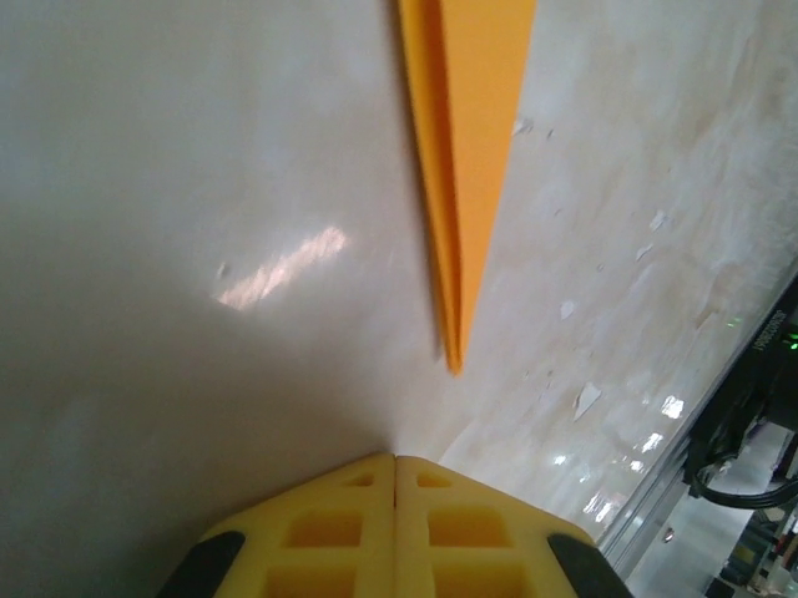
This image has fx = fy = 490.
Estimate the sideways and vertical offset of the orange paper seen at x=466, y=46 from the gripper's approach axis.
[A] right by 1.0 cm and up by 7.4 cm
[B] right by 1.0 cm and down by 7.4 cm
[A]
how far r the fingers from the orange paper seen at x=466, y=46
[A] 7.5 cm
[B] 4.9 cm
[A]
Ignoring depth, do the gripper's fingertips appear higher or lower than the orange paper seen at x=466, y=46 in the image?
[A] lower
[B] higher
[A]
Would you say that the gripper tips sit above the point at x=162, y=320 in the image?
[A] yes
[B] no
[B]
